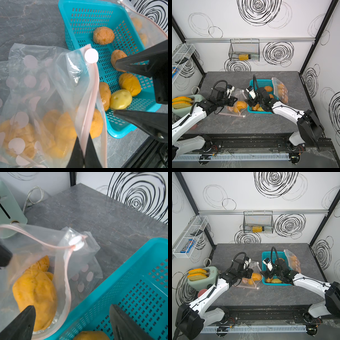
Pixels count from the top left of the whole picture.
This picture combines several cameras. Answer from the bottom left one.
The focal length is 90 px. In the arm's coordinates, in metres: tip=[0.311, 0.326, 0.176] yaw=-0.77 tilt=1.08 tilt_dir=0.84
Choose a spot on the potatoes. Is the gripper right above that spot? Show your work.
Potatoes: pixel (35, 295)
Spot straight below the gripper: (75, 315)
Offset right in the image ≈ -0.056 m
Offset up in the image ≈ 0.019 m
Image right, in the arm's axes = (cos(yaw), sin(yaw)) = (cos(-0.77), sin(-0.77)) = (0.718, -0.696)
Image up, in the arm's axes = (-sin(yaw), cos(yaw)) = (0.696, 0.718)
Move = offset right × image right + offset up × image up = -0.056 × (0.718, -0.696) + 0.019 × (0.696, 0.718) = (-0.027, 0.053) m
New position = tip + move = (0.311, 0.326) + (-0.027, 0.053) = (0.284, 0.379) m
Length of the move = √((-0.027)² + 0.053²) = 0.059 m
Lined up (within 0.02 m)? 0.059 ≥ 0.02, so no
